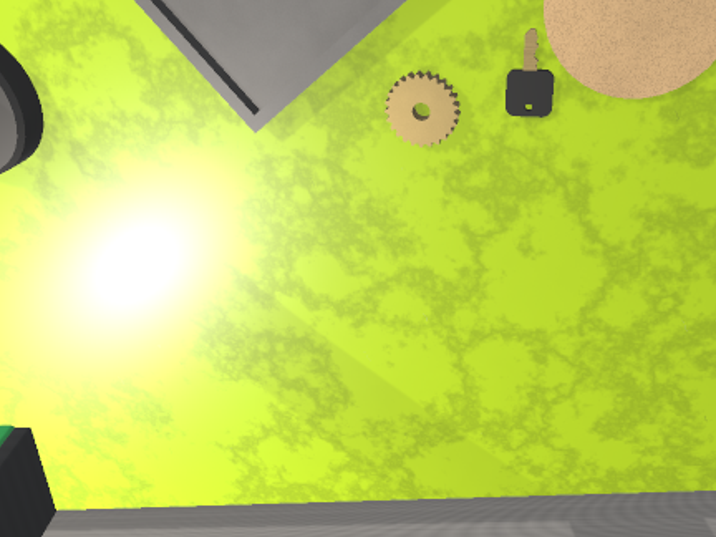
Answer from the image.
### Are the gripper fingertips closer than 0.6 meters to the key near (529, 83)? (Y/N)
Y.

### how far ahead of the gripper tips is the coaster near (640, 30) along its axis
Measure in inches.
10.5 inches.

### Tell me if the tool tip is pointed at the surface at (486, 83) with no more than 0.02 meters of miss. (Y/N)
N.

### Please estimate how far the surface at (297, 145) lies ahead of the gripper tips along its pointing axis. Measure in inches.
12.4 inches.

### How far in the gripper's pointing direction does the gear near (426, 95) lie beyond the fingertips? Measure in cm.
28.8 centimeters.

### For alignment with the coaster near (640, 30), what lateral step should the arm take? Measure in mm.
109 millimeters to the right.

